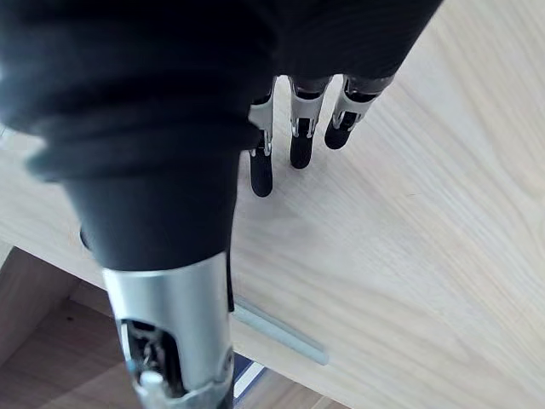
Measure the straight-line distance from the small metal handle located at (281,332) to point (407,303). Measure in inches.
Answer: distance from the small metal handle located at (281,332) to point (407,303) is roughly 4.9in
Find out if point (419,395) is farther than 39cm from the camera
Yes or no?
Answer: No
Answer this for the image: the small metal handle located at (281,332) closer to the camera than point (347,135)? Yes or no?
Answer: No
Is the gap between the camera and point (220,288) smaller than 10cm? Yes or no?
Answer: Yes
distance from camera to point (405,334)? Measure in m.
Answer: The range from the camera to point (405,334) is 0.246m.
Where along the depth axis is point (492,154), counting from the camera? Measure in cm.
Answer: From the lens, point (492,154) is about 23.0cm away.
